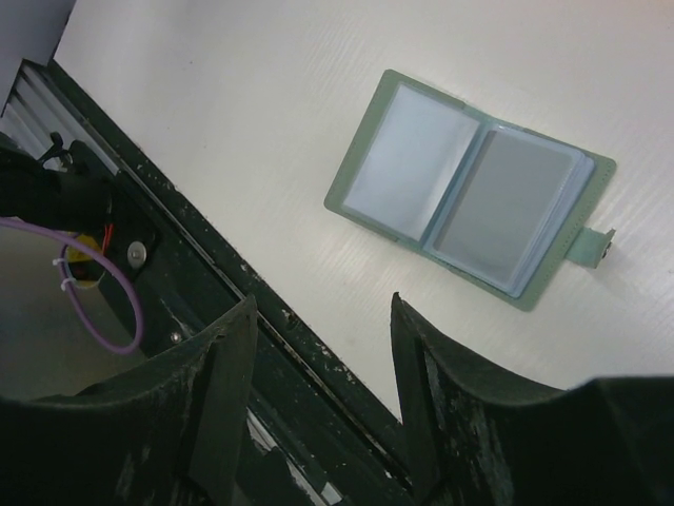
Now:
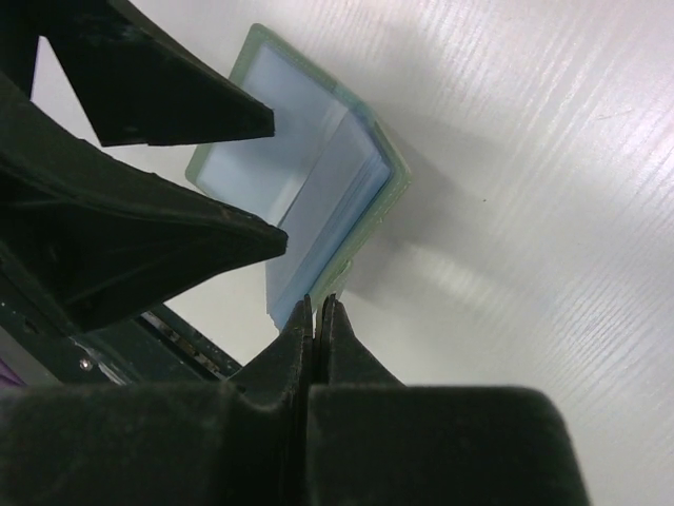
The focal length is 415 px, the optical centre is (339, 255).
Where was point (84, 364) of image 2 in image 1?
[175, 336]
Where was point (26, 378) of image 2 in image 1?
[109, 346]
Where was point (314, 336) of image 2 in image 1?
on the gripper
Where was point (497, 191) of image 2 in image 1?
[601, 223]
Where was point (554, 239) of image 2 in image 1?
[646, 266]
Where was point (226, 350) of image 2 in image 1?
[323, 337]
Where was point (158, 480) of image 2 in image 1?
on the gripper
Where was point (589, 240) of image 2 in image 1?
out of view
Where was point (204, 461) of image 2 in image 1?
on the gripper
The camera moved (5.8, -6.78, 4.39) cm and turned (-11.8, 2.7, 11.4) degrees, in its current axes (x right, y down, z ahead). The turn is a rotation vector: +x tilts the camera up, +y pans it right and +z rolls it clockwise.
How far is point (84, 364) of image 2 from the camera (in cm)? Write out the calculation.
Same point in image 1: (175, 336)
Lens distortion: small
Without the rotation = (175, 336) rotated by (11.8, -2.7, -11.4) degrees = (168, 283)
Disparity in x = 168 - 84 = 84 px
Pixels from centre = 168 - 339 = -171 px
Depth = (focal length * move right - pixels from centre * move ahead) / disparity = (415 * 5.8 - (-171) * 4.39) / 84 = (2407 - (-750.69)) / 84 = 3157.69 / 84 = 37.6 cm
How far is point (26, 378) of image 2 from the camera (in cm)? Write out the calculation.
Same point in image 1: (109, 346)
Lens distortion: small
Without the rotation = (109, 346) rotated by (11.8, -2.7, -11.4) degrees = (106, 306)
Disparity in x = 106 - 26 = 80 px
Pixels from centre = 106 - 339 = -233 px
Depth = (focal length * move right - pixels from centre * move ahead) / disparity = (415 * 5.8 - (-233) * 4.39) / 80 = (2407 - (-1022.87)) / 80 = 3429.87 / 80 = 42.9 cm
